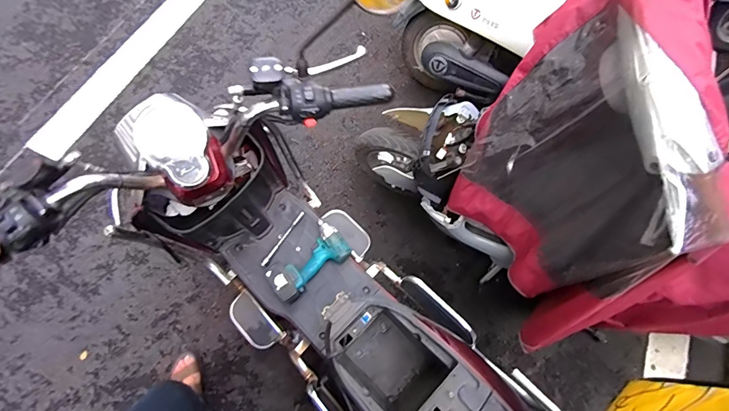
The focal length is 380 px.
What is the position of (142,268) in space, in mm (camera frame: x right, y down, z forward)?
(-805, 229, 1393)

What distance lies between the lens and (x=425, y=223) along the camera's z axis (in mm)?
1541

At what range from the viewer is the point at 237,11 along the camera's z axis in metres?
1.85

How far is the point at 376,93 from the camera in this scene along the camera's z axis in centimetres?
63.0

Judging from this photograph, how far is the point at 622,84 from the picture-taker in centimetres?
64.8

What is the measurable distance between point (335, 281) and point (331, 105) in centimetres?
64.6

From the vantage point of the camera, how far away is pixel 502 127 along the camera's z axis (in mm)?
927

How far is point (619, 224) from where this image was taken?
856 millimetres

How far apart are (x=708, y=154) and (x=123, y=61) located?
2046 millimetres

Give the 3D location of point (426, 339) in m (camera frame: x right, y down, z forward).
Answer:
(0.137, 0.294, 0.848)

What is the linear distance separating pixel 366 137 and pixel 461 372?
32.13 inches

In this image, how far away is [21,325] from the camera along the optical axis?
1.28 meters

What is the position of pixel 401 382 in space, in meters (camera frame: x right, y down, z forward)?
(0.100, 0.484, 1.052)

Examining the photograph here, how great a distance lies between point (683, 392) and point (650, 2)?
0.59m

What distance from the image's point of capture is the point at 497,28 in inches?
53.30

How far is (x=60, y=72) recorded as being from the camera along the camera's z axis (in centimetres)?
164.2

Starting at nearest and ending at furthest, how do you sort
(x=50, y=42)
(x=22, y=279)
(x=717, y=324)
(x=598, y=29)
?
(x=598, y=29) < (x=717, y=324) < (x=22, y=279) < (x=50, y=42)

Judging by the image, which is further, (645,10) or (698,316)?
(698,316)

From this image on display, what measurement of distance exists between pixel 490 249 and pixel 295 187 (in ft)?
2.59

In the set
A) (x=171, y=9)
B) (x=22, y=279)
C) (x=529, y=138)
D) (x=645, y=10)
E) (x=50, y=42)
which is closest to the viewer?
(x=645, y=10)

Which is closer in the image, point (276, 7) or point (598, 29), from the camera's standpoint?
point (598, 29)

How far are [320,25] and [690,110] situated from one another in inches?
65.99

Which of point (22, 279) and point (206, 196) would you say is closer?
point (206, 196)
